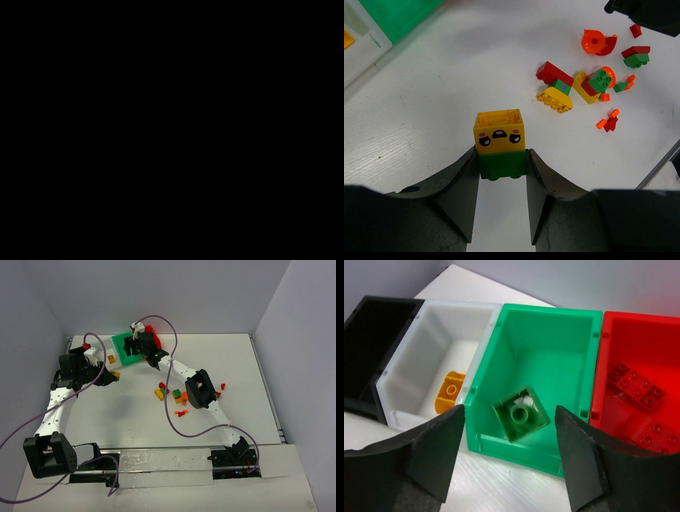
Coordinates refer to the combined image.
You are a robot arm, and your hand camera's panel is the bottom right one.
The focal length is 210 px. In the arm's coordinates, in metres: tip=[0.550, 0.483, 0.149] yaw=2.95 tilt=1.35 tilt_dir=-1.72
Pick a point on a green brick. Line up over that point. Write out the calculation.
Green brick: at (521, 414)
Going straight down, the gripper lands at: (530, 443)
Error right in the image ≈ 0.008 m (measured in the arm's xy plane; from this camera angle, the point appears left of the landing spot)
Error up in the image ≈ 0.001 m
Image right, in the arm's axes = (cos(yaw), sin(yaw)) = (cos(2.95), sin(2.95)) = (-0.982, 0.190)
Image up, in the arm's axes = (-sin(yaw), cos(yaw)) = (-0.190, -0.982)
Move = error right × image right + error up × image up = 0.008 × (-0.982, 0.190) + 0.001 × (-0.190, -0.982) = (-0.008, 0.001) m
Goal = tip + move = (0.550, 0.483) + (-0.008, 0.001) = (0.542, 0.484) m
Distance to move = √((-0.008)² + 0.001²) = 0.008 m
Already lined up (within 0.02 m)? 0.008 < 0.02, so yes
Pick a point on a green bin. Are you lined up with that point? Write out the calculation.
Green bin: at (554, 328)
Going straight down, the gripper lands at: (530, 443)
Error right in the image ≈ 0.041 m
Error up in the image ≈ 0.131 m
Image right, in the arm's axes = (cos(yaw), sin(yaw)) = (cos(2.95), sin(2.95)) = (-0.982, 0.190)
Image up, in the arm's axes = (-sin(yaw), cos(yaw)) = (-0.190, -0.982)
Move = error right × image right + error up × image up = 0.041 × (-0.982, 0.190) + 0.131 × (-0.190, -0.982) = (-0.065, -0.121) m
Goal = tip + move = (0.550, 0.483) + (-0.065, -0.121) = (0.485, 0.362) m
Distance to move = √((-0.065)² + (-0.121)²) = 0.137 m
Lined up (within 0.02 m)? 0.137 ≥ 0.02, so no
